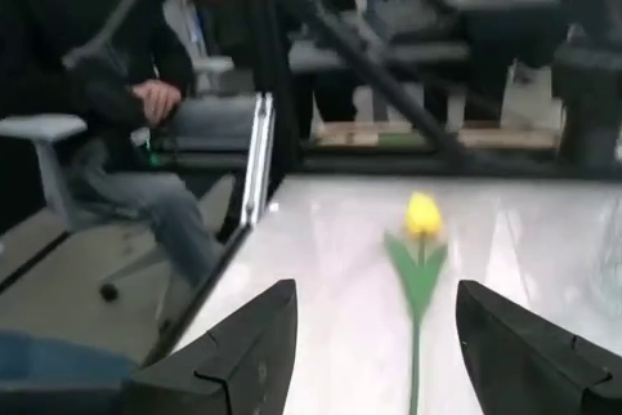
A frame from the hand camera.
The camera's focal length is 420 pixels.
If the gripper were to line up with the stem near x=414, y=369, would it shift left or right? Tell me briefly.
Right.
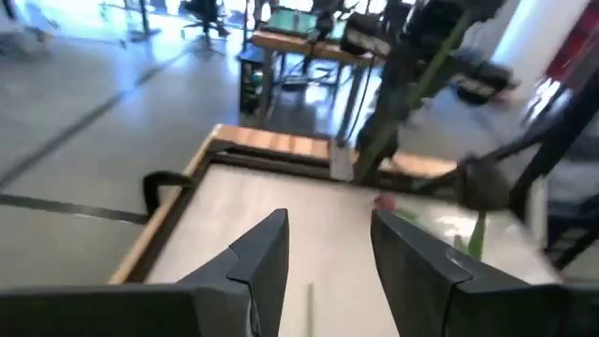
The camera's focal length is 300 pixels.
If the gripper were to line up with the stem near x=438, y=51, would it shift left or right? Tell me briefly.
Right.
